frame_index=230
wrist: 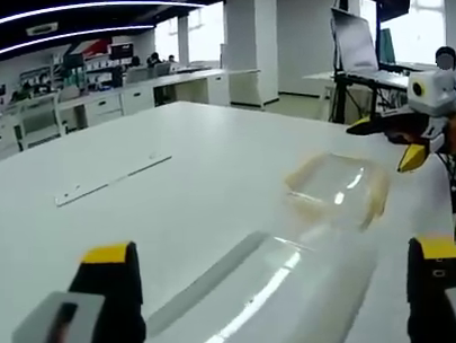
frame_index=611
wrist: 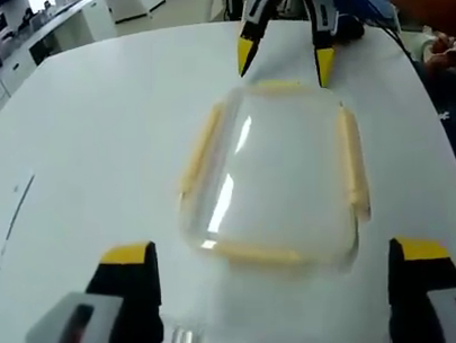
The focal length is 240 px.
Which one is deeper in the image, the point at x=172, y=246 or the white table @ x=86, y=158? The white table @ x=86, y=158, I'd say.
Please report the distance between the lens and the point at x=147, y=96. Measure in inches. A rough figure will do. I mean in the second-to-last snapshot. Looks like 92 inches.
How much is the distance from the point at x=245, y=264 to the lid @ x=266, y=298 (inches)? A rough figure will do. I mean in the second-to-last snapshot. Around 2 inches, point to point.
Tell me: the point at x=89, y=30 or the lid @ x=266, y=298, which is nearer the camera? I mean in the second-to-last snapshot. the lid @ x=266, y=298
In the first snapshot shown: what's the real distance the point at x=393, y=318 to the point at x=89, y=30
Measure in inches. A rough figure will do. Around 278 inches, point to point.
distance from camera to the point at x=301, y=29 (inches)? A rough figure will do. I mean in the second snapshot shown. About 15 inches.
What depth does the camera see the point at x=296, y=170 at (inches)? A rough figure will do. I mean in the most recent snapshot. Depth: 8 inches.
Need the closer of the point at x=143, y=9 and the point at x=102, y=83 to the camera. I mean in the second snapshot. The point at x=102, y=83 is nearer.
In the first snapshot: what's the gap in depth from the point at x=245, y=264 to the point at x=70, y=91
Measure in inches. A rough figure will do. Estimated 80 inches.
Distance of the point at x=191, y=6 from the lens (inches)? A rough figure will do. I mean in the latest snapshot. It's 111 inches away.
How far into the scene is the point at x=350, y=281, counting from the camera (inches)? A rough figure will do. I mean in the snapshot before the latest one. That's 8 inches.
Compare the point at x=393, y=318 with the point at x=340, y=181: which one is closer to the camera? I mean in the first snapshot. It's the point at x=393, y=318.
